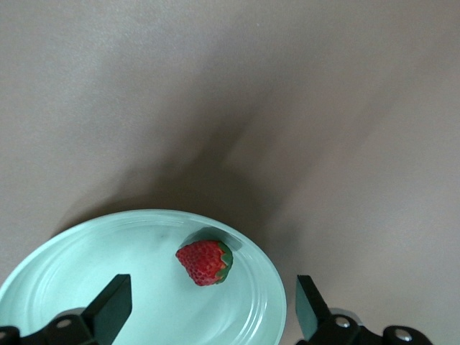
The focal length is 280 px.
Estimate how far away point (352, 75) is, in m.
0.19
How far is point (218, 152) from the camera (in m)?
0.19
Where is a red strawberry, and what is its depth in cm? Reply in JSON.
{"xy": [206, 259], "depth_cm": 18.1}
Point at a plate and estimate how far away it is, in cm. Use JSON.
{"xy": [60, 278], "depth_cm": 18.8}
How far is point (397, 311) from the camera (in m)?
0.28
